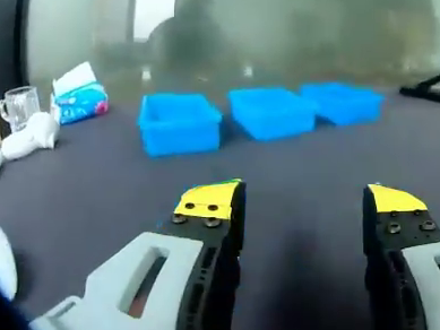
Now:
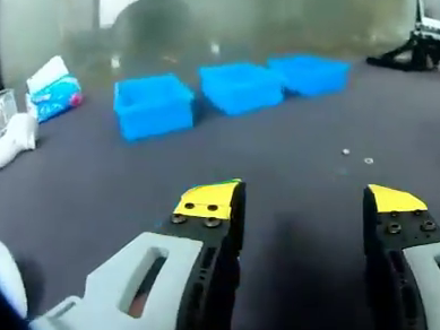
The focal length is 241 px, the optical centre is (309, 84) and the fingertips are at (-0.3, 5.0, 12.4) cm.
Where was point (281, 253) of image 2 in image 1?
[289, 265]
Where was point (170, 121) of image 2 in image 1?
[196, 141]
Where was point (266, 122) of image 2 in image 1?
[295, 149]
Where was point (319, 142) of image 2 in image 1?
[348, 173]
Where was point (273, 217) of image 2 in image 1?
[286, 233]
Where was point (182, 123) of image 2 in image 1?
[208, 144]
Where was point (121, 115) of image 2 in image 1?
[144, 130]
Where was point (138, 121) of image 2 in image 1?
[162, 138]
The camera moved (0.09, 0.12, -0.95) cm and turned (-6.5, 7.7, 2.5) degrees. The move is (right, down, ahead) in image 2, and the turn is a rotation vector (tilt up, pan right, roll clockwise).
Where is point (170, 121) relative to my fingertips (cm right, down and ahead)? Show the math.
In image 1: (196, 141)
Lens distortion: too large to triangulate
Depth ≈ 29.7 cm
Right of the camera ≈ -19.7 cm
Down from the camera ≈ 5.3 cm
From the fingertips = (right, down, depth) - fingertips = (-19.7, 5.3, 29.7) - (-0.3, 5.0, 12.4) = (-19.4, 0.3, 17.3) cm
If I closed now, would that point be between the fingertips? no
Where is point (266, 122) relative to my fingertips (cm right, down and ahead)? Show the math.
In image 1: (295, 149)
Lens distortion: small
With the camera's turn undone = (295, 149) rotated by (6.5, -7.7, -2.5) degrees = (265, 122)
Parallax in x = 265 - 266 = -1 px, too small to triangulate
Depth ≈ 35.8 cm
Right of the camera ≈ -6.5 cm
Down from the camera ≈ 5.8 cm
From the fingertips = (right, down, depth) - fingertips = (-6.5, 5.8, 35.8) - (-0.3, 5.0, 12.4) = (-6.2, 0.8, 23.4) cm
If I closed now, would that point be between the fingertips? no
